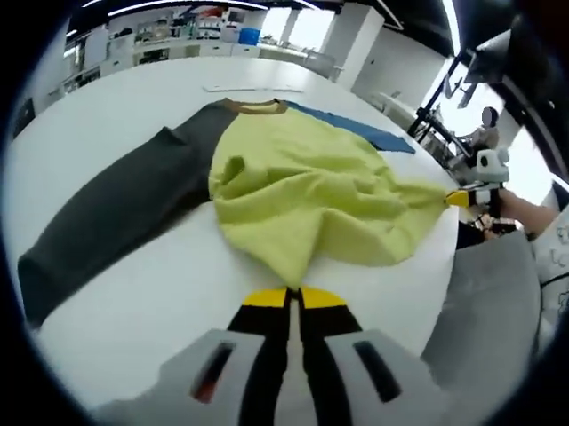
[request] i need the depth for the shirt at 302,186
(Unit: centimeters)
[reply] 16 centimeters
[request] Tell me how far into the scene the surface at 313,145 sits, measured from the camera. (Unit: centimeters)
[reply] 27 centimeters
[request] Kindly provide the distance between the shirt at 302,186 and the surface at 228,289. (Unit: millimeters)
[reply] 106 millimeters
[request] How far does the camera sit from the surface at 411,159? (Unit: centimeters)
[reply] 45 centimeters
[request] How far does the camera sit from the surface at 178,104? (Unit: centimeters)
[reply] 27 centimeters
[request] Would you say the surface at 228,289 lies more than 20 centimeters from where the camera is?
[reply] no
